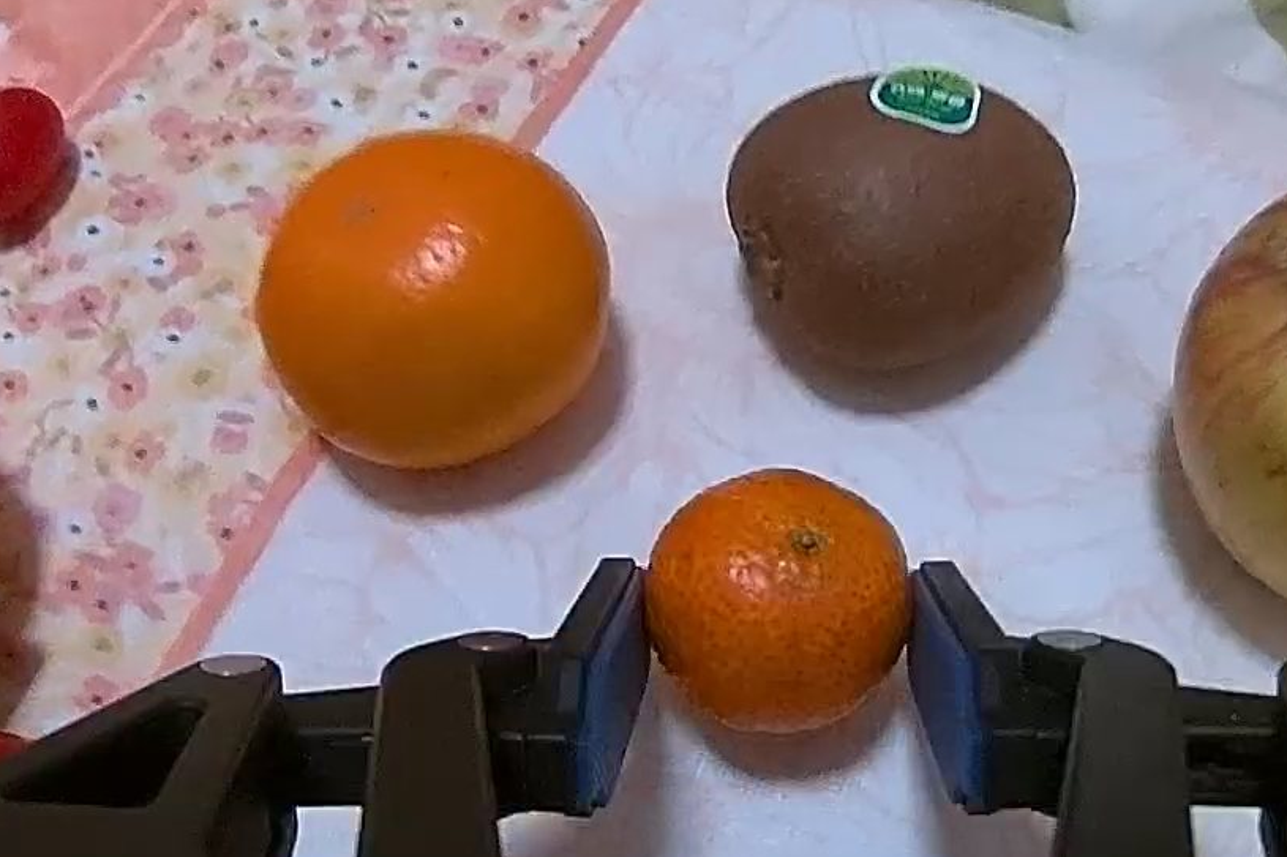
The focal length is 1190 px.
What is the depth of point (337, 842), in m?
0.156
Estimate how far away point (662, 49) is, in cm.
26.0
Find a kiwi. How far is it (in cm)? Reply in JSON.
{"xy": [897, 210], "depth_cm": 19.0}
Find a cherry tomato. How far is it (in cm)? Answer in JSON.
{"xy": [3, 153], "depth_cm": 21.6}
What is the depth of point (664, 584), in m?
0.137
